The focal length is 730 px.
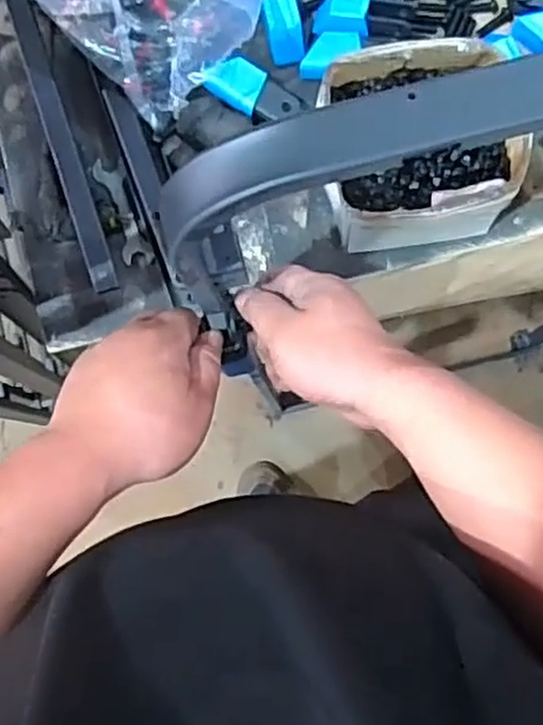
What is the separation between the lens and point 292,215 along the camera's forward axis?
24.96 inches

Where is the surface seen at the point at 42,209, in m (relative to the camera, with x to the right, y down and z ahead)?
(-0.192, -0.128, 0.623)

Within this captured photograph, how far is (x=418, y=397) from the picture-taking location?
0.407 metres

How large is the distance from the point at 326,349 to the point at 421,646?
19.1 cm

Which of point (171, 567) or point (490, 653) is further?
point (171, 567)

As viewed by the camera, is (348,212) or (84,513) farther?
(348,212)

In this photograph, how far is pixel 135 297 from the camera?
63.9cm

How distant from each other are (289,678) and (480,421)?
0.561ft

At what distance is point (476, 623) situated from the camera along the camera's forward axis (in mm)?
325

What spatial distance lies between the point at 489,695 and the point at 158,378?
0.243 m

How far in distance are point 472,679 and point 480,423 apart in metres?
0.141

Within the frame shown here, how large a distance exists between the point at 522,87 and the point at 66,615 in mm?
300

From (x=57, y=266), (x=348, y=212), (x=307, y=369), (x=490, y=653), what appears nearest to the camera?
(x=490, y=653)

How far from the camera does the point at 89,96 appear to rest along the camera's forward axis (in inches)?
25.49

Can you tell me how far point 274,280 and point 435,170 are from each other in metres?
0.198

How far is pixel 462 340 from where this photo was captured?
1.367 metres

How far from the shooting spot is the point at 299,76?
627 mm

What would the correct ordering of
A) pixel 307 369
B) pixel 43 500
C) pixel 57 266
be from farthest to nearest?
pixel 57 266, pixel 307 369, pixel 43 500

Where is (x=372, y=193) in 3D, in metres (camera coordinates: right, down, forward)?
(0.082, -0.137, 0.593)

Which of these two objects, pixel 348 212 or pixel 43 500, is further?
pixel 348 212

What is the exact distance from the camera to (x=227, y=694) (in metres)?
0.278

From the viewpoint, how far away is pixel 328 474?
4.398 ft

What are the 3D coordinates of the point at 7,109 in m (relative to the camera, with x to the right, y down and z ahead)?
(-0.232, -0.223, 0.650)
